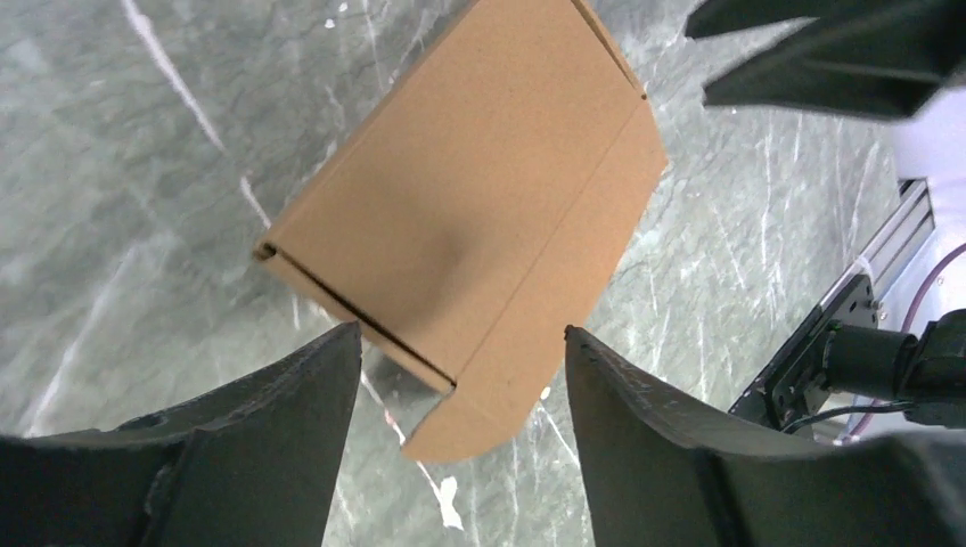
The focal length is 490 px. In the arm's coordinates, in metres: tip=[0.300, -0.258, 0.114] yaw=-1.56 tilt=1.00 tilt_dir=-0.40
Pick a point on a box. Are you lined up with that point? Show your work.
Box: pixel (451, 236)
Going straight down, the gripper lands at: (400, 320)
Error right in the image ≈ 0.021 m
Error up in the image ≈ 0.033 m
Image right, in the arm's axes = (cos(yaw), sin(yaw)) = (cos(-1.56), sin(-1.56)) = (0.011, -1.000)
Image up, in the arm's axes = (-sin(yaw), cos(yaw)) = (1.000, 0.011)
Move = error right · image right + error up · image up = 0.021 · (0.011, -1.000) + 0.033 · (1.000, 0.011) = (0.033, -0.021) m
New position = tip + move = (0.300, -0.258) + (0.033, -0.021) = (0.333, -0.279) m
Distance to move = √(0.033² + (-0.021)²) = 0.039 m
Lined up (within 0.02 m)? 0.039 ≥ 0.02, so no
